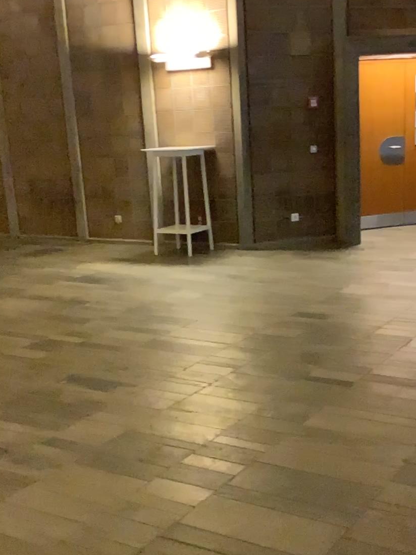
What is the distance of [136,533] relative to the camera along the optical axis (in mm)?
2961

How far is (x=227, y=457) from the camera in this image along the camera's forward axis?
359 centimetres

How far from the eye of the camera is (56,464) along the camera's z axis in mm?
3610

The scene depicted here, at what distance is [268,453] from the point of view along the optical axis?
3.61 meters

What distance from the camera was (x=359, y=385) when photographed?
441cm

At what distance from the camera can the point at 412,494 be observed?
3.14 metres

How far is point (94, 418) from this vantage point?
4.14 metres
